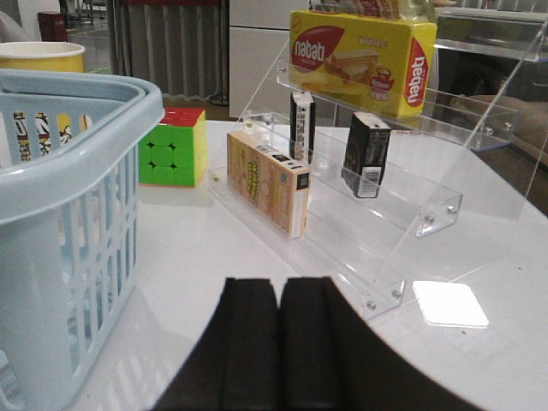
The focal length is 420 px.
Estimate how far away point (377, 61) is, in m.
0.434
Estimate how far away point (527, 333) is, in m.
0.372
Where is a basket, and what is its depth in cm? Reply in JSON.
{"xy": [56, 183], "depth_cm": 18.7}
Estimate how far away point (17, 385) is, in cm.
24.6
